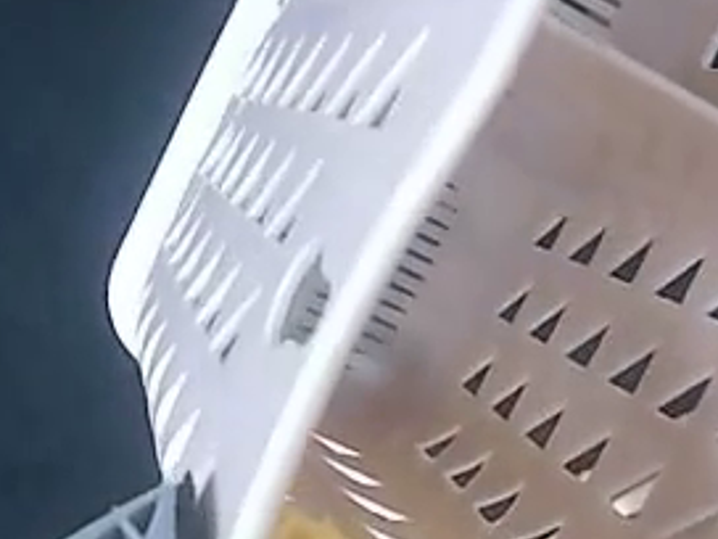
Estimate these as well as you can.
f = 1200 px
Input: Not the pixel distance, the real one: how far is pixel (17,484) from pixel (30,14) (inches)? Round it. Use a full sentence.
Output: The 3D distance between pixel (17,484) and pixel (30,14) comes to 4in.
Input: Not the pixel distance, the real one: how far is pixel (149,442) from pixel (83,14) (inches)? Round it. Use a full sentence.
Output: The 3D distance between pixel (149,442) and pixel (83,14) comes to 4in.
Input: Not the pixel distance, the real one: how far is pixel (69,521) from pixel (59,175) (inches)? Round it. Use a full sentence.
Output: The 3D distance between pixel (69,521) and pixel (59,175) comes to 3in.
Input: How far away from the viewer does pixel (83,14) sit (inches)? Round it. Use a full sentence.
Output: The photo places pixel (83,14) at a depth of 11in.
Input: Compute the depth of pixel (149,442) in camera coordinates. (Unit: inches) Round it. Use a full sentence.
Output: The camera is separated from pixel (149,442) by 11in.
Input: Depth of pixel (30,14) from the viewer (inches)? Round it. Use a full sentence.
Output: The scene depth at pixel (30,14) is 11in.
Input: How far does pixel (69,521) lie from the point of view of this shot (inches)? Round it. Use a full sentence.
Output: Measured from the camera, pixel (69,521) is 11in away.
